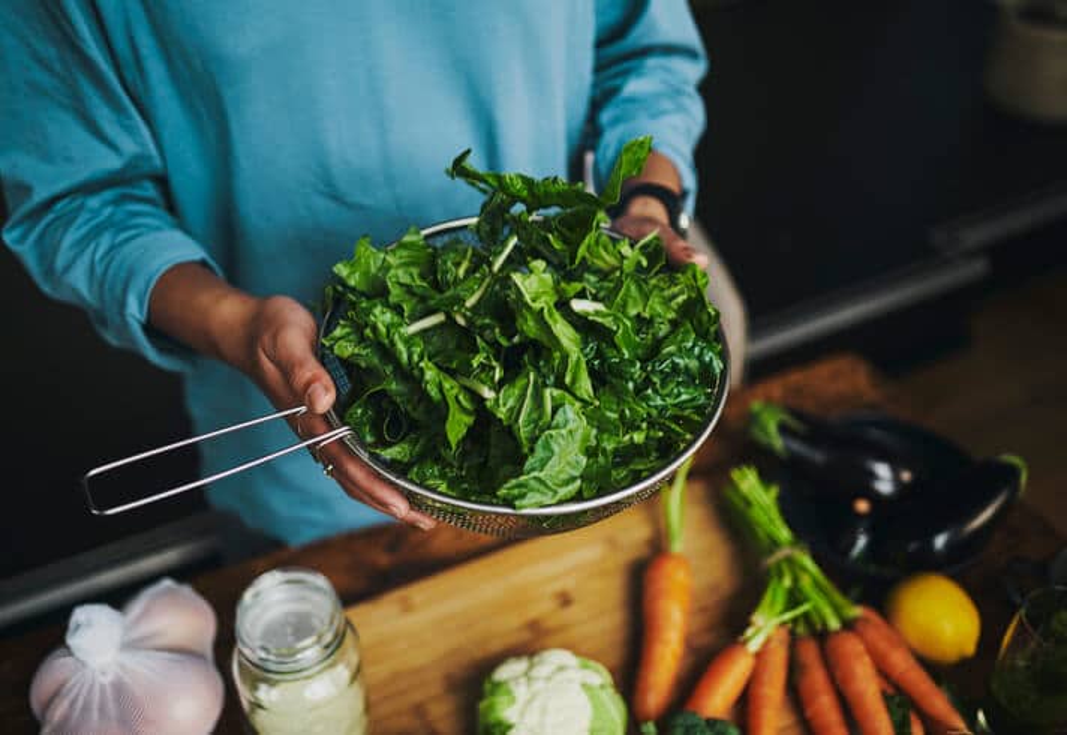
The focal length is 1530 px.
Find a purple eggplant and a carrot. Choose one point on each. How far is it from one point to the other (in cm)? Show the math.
Purple eggplant: pixel (854, 452), depth ≈ 116.7 cm
Carrot: pixel (664, 611), depth ≈ 107.8 cm
Offset across the image ≈ 18.7 cm
Depth offset = 116.7 - 107.8 = 8.9 cm
Total distance = √(offset across the image² + depth offset²) = √(18.7² + 8.9²) = 20.7 cm
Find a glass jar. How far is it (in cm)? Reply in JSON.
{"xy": [297, 657], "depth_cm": 93.6}
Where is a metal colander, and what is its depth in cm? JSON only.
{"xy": [415, 492], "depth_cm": 87.0}
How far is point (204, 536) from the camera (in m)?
1.511
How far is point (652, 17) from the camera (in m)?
1.101
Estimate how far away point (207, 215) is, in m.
1.079
